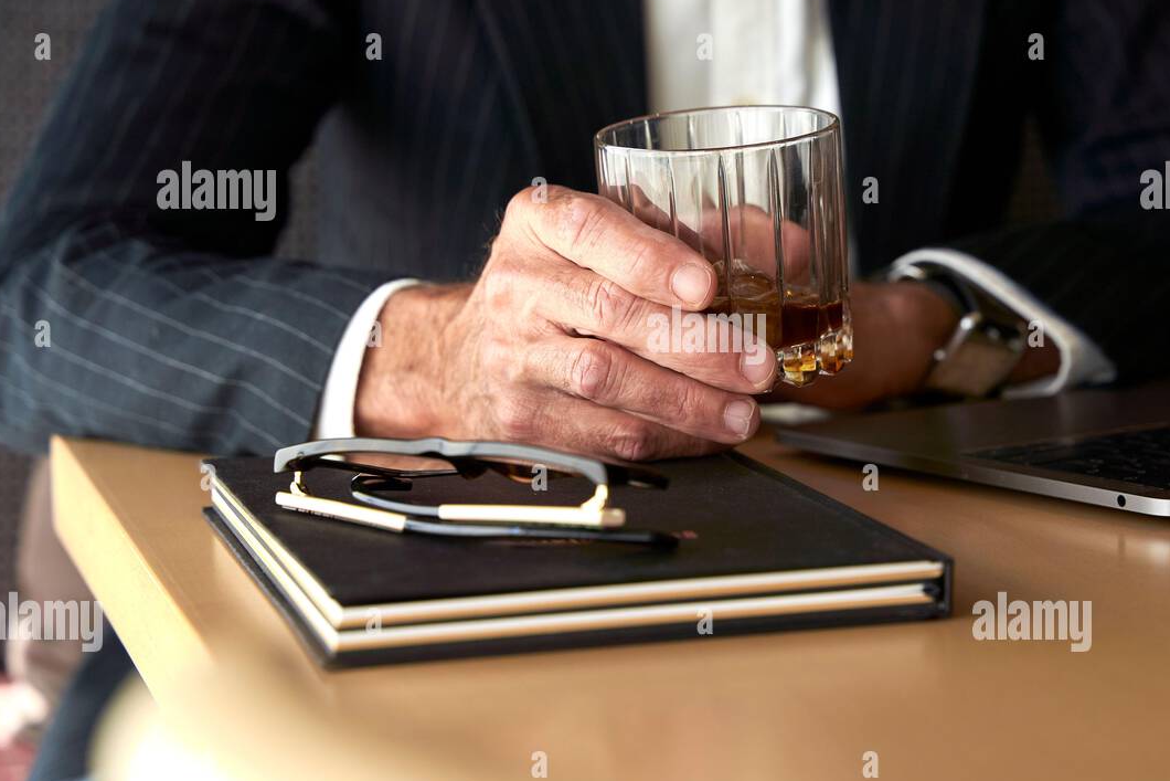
So is the whisky glass at (748, 217) further from the camera than 100cm, would you say? Yes or no? No.
If you measured straight from the eyeglasses at (466, 464) to the whisky glass at (748, 217) with a ruler, what would you get? Approximately 14.8cm.
Need to know the nearer one: the white shirt cuff at (1036, 314) or the laptop keyboard at (1113, 455). The laptop keyboard.
Along the viewing direction, how far away is the eyeglasses at (466, 464)? Approximately 67.8cm.
Looking at this photo, what's the depth of the black notebook at (578, 586)? Approximately 61.6cm.
which one closer to camera, the spot at (724, 422) or the spot at (71, 162)? The spot at (724, 422).
